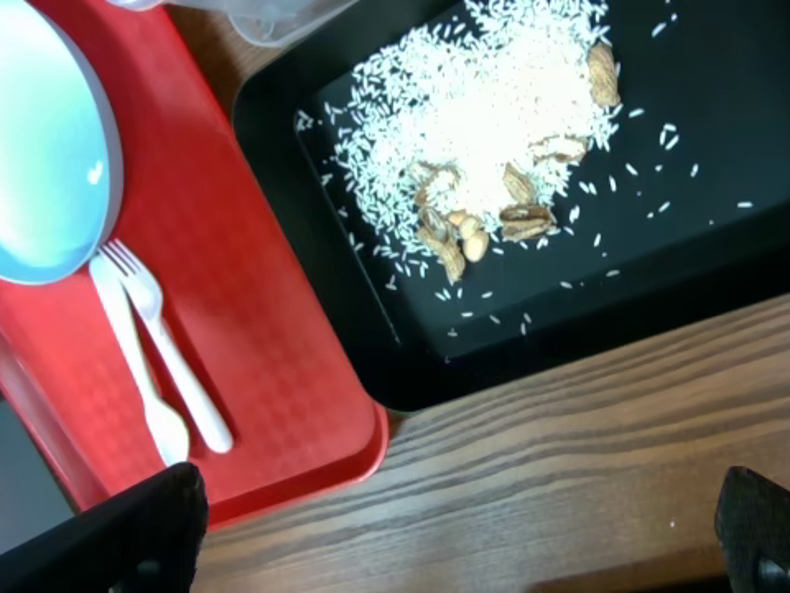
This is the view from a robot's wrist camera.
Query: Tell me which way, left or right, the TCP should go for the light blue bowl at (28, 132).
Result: Left.
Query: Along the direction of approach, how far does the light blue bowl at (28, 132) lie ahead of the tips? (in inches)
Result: 11.1in.
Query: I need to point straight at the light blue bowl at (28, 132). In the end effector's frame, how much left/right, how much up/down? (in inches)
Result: 11.1in left, 1.0in up.
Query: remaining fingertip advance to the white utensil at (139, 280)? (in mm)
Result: 247mm.
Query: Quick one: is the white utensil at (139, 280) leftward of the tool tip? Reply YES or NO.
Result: YES.
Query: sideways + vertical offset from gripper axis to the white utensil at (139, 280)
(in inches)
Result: 8.4in left, 2.5in down.
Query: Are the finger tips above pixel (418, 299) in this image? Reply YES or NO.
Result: NO.
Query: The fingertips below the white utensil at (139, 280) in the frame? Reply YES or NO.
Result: YES.
